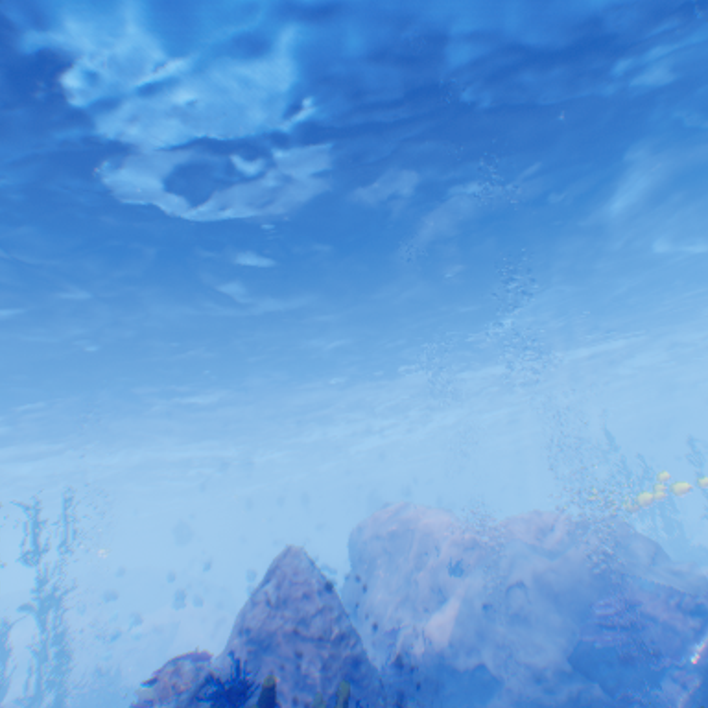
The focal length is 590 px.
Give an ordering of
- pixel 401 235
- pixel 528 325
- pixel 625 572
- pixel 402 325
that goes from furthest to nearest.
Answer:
pixel 528 325
pixel 402 325
pixel 401 235
pixel 625 572

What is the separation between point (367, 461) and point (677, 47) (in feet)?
198

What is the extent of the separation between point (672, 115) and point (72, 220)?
1492 centimetres

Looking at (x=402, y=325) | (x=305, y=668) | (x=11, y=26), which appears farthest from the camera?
(x=402, y=325)

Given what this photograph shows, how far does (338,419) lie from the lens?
140 ft

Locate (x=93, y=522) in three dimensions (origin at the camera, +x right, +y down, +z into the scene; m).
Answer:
(-27.84, 17.71, 70.27)

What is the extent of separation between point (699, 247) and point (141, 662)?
33.1 m

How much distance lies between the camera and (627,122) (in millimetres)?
13707

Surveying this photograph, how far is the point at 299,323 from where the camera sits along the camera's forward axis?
76.4 feet

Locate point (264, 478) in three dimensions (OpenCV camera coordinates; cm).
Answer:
(-883, 1238, 6421)

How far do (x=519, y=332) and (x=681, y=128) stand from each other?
16.6 meters

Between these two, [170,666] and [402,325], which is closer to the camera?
[170,666]

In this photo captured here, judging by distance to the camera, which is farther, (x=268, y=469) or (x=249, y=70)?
(x=268, y=469)

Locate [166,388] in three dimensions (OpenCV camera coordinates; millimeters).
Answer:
(-8332, 1353, 28210)

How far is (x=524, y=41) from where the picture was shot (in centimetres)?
1062

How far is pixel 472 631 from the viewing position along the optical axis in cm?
1537

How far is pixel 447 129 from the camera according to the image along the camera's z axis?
12967mm

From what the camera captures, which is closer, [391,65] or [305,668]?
[391,65]

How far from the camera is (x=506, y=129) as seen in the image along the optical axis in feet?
43.6

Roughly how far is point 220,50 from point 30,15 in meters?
2.78

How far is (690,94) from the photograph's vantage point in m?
13.0

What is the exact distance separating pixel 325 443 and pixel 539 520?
32.9 m

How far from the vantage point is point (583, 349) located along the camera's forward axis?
3641 cm
